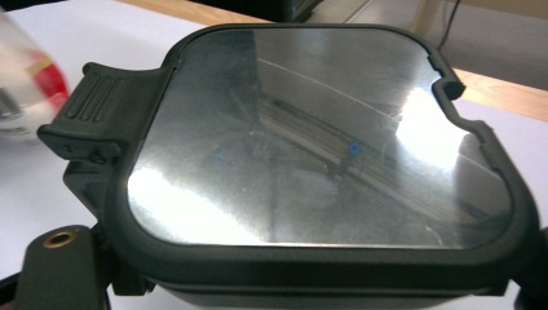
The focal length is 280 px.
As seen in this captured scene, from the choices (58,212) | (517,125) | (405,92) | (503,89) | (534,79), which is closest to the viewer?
(405,92)

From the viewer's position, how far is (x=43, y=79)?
0.191 metres

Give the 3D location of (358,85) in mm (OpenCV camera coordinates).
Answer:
(28, -22, 91)

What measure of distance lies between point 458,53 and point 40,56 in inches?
60.76

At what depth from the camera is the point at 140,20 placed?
1.191 ft

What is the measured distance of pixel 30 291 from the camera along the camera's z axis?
5.3 cm

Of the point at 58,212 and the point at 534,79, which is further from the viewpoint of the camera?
the point at 534,79

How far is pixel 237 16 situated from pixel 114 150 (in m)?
0.371

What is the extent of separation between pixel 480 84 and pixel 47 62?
1.189ft

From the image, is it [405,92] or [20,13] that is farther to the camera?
[20,13]

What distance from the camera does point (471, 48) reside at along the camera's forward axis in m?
1.305

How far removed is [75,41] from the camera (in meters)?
0.331

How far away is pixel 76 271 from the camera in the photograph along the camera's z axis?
5.8cm

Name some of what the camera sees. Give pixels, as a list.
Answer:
- dark square glossy-topped lid [323,149]

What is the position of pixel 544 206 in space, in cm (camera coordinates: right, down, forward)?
(16.1, 3.1, 16.6)

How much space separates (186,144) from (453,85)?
0.087 metres

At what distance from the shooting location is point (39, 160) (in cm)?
21.3

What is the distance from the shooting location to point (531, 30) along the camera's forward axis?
4.466 ft
